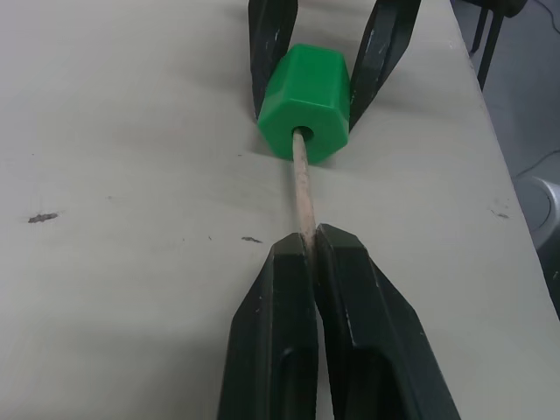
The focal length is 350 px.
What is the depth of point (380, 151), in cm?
14.2
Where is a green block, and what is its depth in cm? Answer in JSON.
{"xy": [308, 89], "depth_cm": 11.0}
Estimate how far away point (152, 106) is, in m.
0.14
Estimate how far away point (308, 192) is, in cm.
10.7
